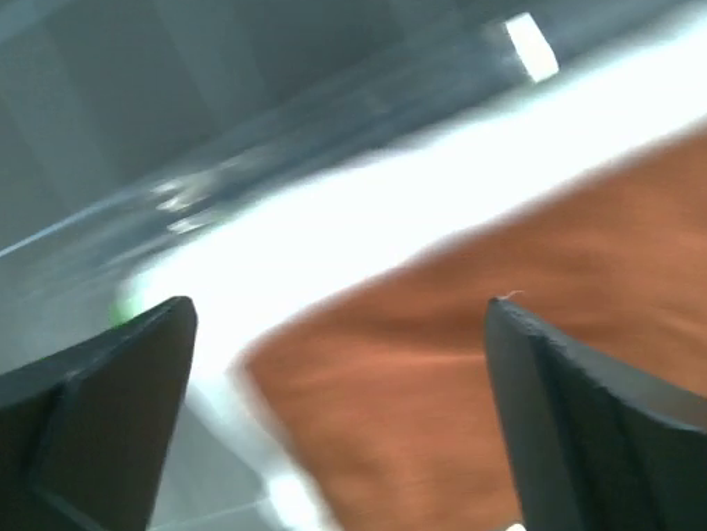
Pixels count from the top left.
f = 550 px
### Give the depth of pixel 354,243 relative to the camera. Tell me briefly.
From the lens, pixel 354,243 is about 10.7 inches away.

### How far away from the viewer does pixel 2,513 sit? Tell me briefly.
Along the camera's viewing axis, pixel 2,513 is 2.7 inches out.

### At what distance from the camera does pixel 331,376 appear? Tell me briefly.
In this image, the depth of pixel 331,376 is roughly 10.8 inches.

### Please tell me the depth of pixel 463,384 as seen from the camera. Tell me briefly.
The camera is separated from pixel 463,384 by 10.7 inches.

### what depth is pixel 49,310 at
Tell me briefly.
Pixel 49,310 is at a depth of 13.8 inches.

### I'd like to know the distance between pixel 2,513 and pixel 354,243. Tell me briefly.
In the real scene, pixel 2,513 and pixel 354,243 are separated by 8.3 inches, point to point.

